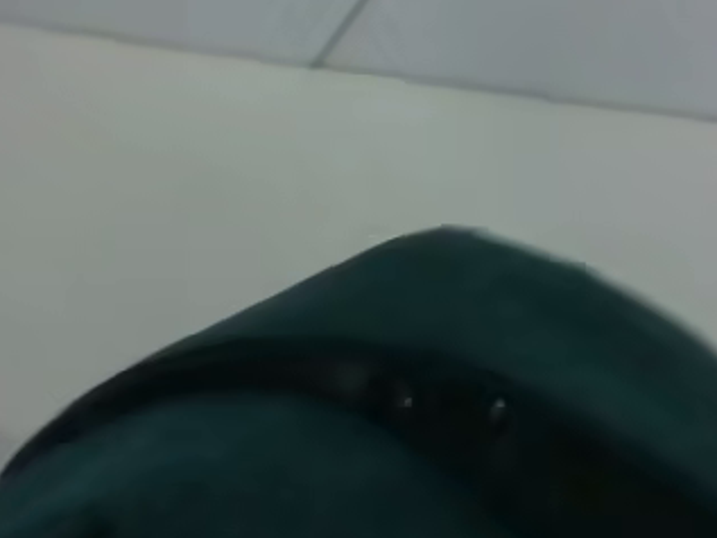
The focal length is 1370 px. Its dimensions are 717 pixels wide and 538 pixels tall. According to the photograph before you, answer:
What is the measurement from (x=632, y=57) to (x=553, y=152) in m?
0.054

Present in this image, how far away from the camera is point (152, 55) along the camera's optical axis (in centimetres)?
49.6

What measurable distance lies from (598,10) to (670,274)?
4.49 inches

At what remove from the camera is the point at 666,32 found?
599mm

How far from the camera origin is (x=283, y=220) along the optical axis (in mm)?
481

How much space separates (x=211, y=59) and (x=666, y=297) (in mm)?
212

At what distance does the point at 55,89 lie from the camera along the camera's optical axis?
1.508ft

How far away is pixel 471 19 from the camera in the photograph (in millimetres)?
547

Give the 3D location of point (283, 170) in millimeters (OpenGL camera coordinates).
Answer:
(-27, 35, -496)

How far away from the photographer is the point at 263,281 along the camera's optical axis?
457mm

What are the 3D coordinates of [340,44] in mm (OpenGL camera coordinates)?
(-7, 87, -539)

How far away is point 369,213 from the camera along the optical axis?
1.669 ft

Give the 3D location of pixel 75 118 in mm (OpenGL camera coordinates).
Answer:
(-94, 50, -456)

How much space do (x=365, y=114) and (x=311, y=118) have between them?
0.028 meters

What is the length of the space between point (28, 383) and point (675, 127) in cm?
38.1

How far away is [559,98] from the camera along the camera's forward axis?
24.32 inches

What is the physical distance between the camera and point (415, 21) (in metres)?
0.538
